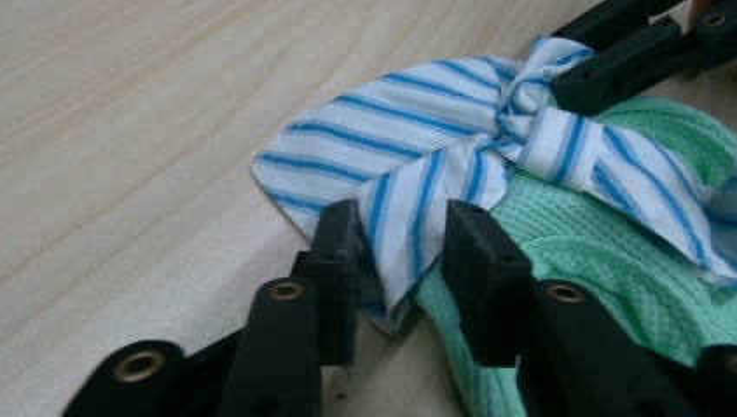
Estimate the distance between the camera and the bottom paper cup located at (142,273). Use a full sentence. The camera can't see the bottom paper cup from here.
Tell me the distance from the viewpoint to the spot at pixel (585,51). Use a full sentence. The estimated depth of the spot at pixel (585,51) from the camera is 5.6 in.
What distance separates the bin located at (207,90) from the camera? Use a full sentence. I don't see any bin in this image.
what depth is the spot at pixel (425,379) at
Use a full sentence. The camera is separated from the spot at pixel (425,379) by 4.3 in.
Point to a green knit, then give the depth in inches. (591,260), 3.8 in
